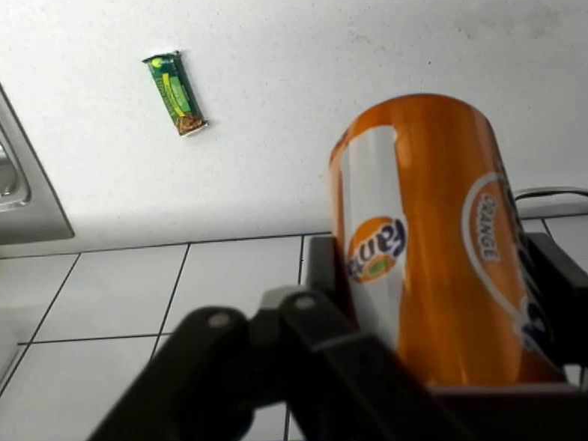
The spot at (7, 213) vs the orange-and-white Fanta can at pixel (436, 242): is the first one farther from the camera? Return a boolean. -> True
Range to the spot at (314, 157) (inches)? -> The spot at (314, 157) sits about 33.6 in away.
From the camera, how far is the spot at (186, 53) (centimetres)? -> It's about 76.2 cm away.
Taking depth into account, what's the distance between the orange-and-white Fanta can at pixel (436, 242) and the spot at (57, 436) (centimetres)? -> ~72.0 cm
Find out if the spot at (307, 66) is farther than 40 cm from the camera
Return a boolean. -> True
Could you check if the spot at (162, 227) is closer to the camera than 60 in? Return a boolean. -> True
